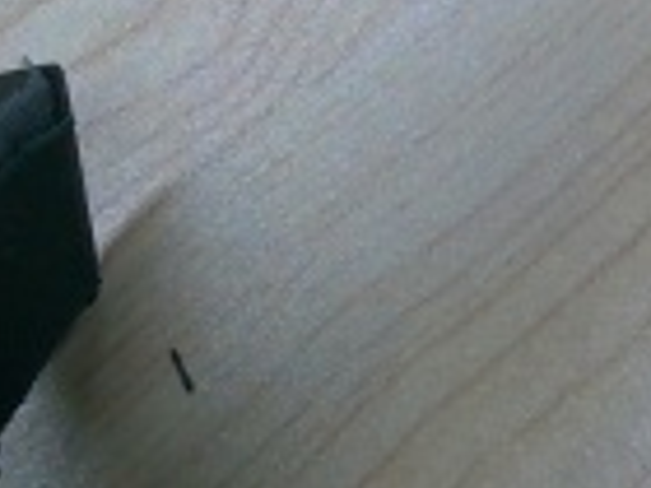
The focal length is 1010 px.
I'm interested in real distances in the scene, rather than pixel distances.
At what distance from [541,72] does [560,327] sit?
1.04 inches

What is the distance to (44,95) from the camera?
3.38 inches

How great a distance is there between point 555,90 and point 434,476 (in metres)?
0.039

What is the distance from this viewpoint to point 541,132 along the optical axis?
0.323 feet

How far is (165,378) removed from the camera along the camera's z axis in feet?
0.320

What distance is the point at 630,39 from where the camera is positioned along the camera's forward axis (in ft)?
0.328

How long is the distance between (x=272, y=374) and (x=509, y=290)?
0.023 m

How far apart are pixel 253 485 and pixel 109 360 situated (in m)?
0.018

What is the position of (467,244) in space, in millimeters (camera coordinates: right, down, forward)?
(14, 0, 96)

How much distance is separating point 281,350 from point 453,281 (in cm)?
1.7

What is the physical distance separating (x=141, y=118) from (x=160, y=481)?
3.5 cm

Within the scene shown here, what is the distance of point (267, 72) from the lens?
0.105 meters

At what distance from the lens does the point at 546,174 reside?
9.7 cm

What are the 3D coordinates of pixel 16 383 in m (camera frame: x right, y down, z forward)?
(-0.022, 0.010, 0.079)

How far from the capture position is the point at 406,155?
100 millimetres

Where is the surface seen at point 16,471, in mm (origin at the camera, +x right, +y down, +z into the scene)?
(-27, 20, 97)

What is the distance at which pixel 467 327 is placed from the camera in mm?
94

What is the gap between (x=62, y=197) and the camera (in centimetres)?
8.5
